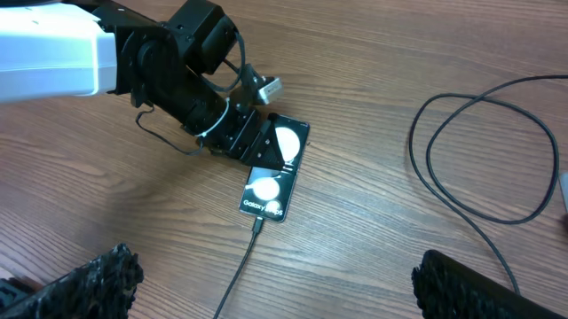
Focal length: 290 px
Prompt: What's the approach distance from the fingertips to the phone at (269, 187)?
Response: Roughly 31 centimetres.

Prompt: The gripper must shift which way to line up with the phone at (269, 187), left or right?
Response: Left.

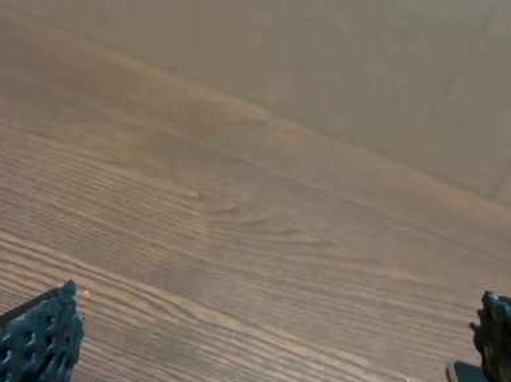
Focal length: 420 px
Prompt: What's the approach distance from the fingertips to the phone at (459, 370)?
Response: Roughly 15 centimetres.

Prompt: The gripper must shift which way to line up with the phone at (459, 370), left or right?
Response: Right.

